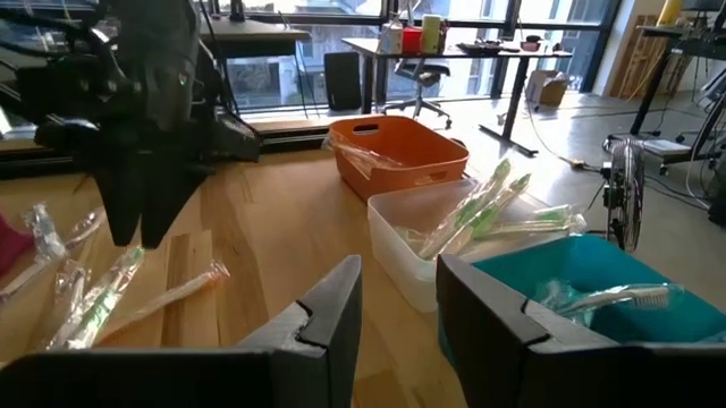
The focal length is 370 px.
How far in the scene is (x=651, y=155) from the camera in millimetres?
2939

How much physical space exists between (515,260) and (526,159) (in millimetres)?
2796

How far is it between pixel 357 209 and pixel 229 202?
17.5 centimetres

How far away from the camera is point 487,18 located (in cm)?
386.5

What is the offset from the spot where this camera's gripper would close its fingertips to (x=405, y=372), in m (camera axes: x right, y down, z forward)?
(0.017, 0.113, 0.176)

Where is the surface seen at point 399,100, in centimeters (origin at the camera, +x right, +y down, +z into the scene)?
(29.2, -102.3, 364.3)

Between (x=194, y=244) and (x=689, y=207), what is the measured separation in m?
2.998

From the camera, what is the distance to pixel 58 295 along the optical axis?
1.098 feet

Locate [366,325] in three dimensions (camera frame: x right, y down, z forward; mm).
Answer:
(-3, 108, 325)

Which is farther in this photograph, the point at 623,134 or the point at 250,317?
the point at 623,134

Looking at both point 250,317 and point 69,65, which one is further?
point 250,317

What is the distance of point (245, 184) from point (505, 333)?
0.532 m

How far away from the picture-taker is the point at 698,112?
3.866m

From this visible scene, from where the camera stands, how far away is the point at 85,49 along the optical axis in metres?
0.234

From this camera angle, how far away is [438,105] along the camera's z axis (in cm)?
375.3

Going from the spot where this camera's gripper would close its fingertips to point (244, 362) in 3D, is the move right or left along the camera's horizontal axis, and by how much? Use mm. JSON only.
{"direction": "left", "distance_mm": 22}

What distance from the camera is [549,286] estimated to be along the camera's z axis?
0.331 metres

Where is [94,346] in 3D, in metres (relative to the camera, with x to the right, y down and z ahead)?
(-0.220, 0.114, 0.290)

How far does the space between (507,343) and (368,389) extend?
0.778 feet

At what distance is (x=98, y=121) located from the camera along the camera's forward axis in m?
0.264

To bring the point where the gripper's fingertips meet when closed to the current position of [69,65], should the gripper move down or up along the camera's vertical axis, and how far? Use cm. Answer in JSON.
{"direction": "up", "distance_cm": 10.5}

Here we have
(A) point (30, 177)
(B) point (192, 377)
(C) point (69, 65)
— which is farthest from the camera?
(A) point (30, 177)

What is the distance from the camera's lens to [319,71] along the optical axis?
355.4 cm

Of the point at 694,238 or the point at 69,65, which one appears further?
the point at 694,238

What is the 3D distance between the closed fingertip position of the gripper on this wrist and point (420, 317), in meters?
0.245

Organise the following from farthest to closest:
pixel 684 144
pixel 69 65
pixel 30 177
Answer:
1. pixel 684 144
2. pixel 30 177
3. pixel 69 65

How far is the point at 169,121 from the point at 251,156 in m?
0.065
